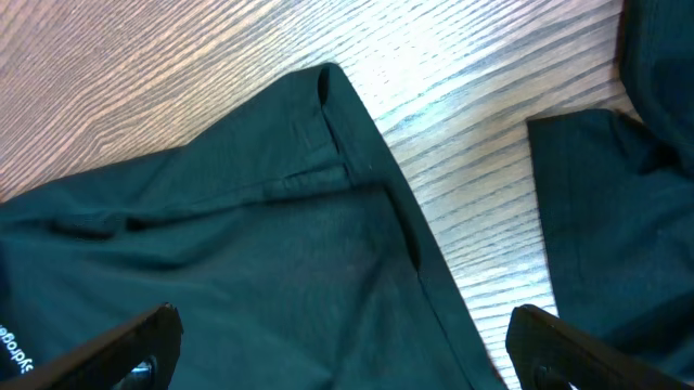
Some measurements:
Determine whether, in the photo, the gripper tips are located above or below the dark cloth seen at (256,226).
below
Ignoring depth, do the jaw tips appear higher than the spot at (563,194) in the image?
no
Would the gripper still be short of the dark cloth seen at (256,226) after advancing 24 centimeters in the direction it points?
no
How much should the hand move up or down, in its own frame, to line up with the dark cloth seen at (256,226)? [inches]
2.3 down
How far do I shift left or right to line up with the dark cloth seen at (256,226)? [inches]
2.6 left
